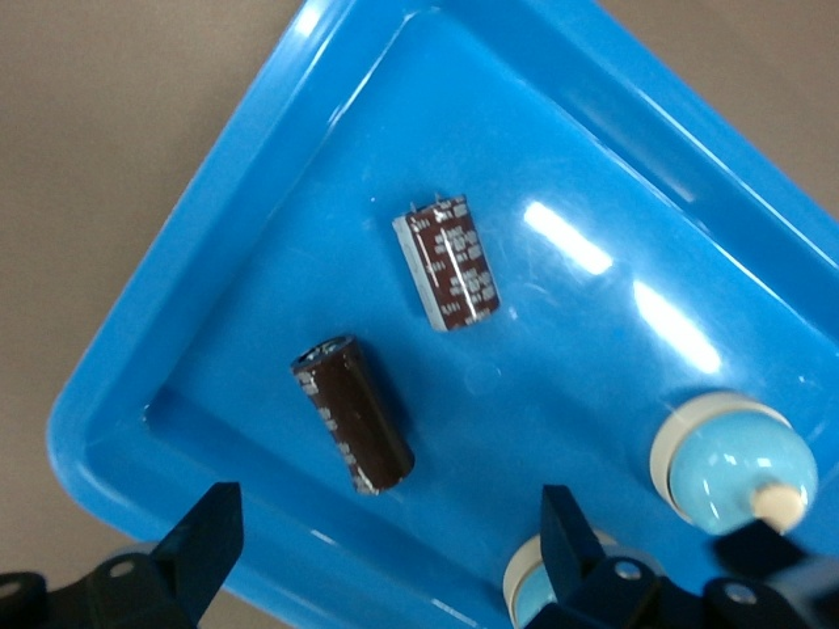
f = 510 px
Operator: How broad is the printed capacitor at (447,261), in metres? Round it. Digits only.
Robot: 0.03
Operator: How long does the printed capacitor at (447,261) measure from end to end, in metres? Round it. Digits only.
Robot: 0.05
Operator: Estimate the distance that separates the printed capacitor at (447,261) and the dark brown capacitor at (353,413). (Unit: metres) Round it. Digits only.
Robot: 0.07
